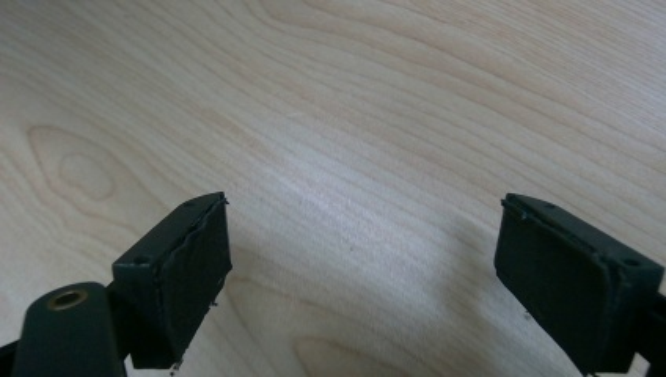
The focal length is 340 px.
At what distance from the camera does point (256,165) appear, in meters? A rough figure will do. 0.12
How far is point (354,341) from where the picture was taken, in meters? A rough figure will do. 0.11
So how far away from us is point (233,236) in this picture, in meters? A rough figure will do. 0.12
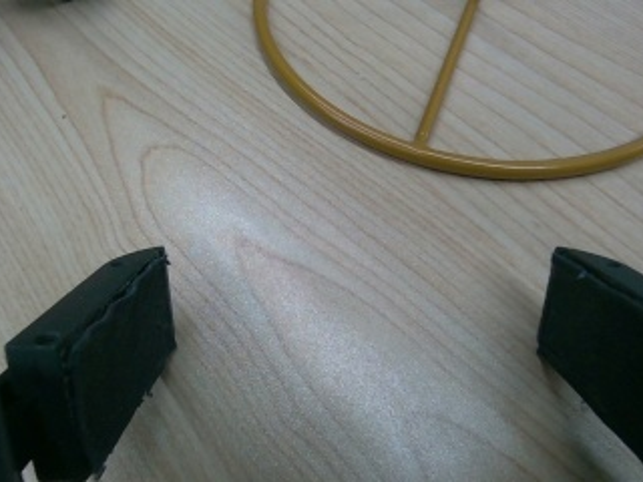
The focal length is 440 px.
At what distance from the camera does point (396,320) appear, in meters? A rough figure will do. 0.10
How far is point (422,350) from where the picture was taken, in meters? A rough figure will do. 0.10
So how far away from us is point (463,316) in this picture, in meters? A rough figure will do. 0.10
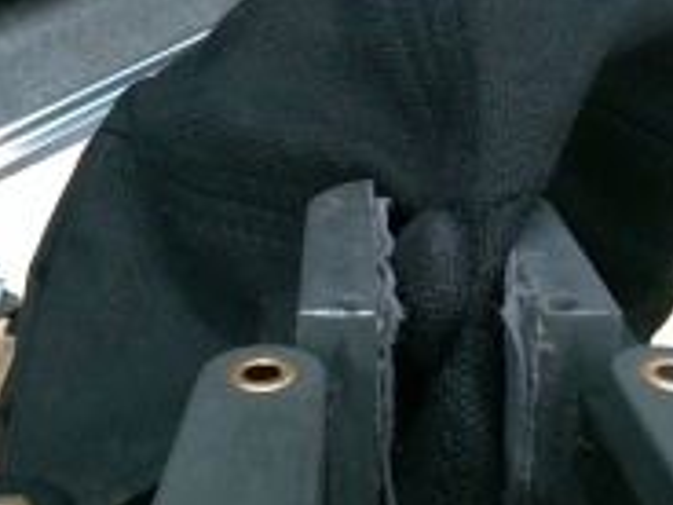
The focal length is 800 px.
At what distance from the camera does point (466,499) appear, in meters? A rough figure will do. 0.09
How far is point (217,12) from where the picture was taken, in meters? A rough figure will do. 1.66
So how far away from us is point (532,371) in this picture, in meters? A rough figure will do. 0.08
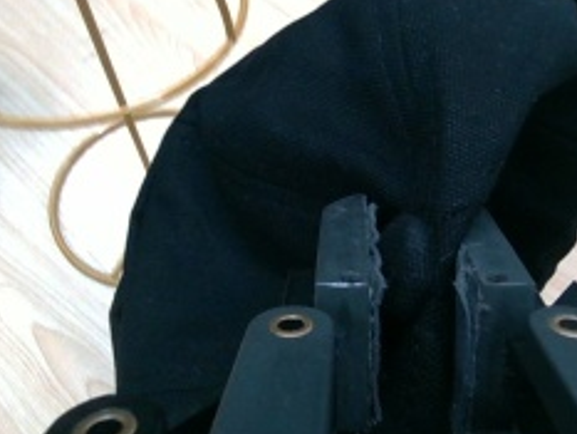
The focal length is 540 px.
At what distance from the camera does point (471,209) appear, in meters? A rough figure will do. 0.09
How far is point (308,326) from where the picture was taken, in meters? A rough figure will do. 0.07
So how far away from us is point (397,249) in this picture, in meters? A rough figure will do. 0.09
